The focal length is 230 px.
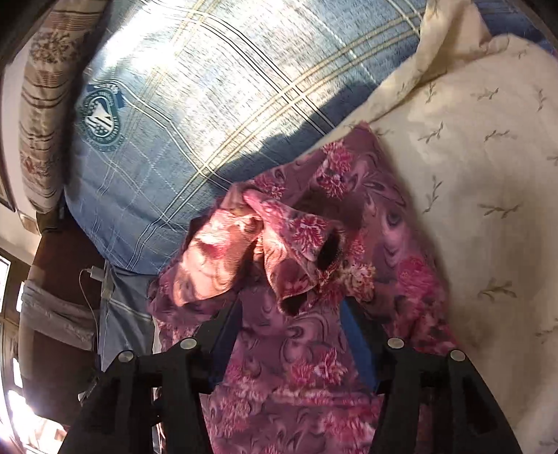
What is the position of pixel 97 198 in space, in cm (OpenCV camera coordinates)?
(-43.5, -7.5, 40.4)

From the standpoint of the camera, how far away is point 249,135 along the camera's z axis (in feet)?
0.822

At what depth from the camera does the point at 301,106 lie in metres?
0.213

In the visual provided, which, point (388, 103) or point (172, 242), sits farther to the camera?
point (172, 242)

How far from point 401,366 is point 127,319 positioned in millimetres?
670

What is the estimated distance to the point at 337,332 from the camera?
0.414 ft

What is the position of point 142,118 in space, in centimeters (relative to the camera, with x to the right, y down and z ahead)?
(-20.5, -16.5, 26.3)

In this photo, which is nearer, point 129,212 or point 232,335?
point 232,335

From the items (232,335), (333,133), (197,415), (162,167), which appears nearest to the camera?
(197,415)

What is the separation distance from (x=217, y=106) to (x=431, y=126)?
0.738 ft

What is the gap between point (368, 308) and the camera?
11.7 cm

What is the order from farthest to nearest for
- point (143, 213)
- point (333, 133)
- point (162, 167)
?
point (143, 213)
point (162, 167)
point (333, 133)

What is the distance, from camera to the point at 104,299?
551 mm

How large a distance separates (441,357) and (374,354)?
2.9cm

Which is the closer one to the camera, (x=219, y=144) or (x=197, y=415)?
(x=197, y=415)

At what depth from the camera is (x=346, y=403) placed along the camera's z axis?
98mm

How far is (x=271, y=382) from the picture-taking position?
0.138 m

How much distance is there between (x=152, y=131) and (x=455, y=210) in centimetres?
36.8

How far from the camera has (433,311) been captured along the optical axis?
0.283 feet

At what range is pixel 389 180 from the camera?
13.1cm

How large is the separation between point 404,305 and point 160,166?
360 millimetres

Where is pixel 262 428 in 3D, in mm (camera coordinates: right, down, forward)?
(-16, 162, 127)
